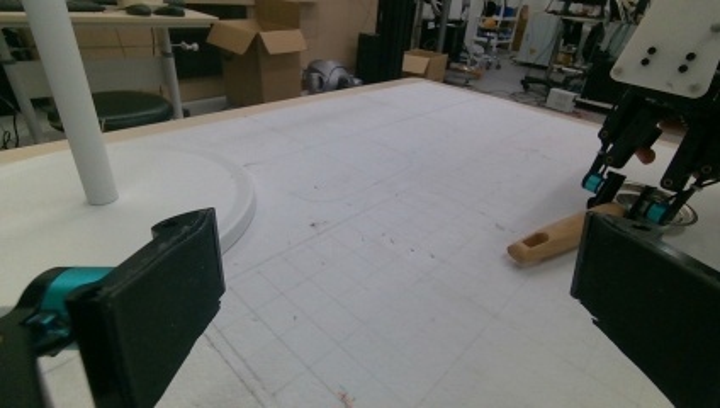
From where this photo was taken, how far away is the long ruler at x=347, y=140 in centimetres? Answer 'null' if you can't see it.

null

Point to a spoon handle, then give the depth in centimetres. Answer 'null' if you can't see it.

x=554, y=238, 26.2 centimeters

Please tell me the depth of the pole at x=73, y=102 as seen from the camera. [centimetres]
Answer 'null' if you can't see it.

I'd estimate 22.4 centimeters.

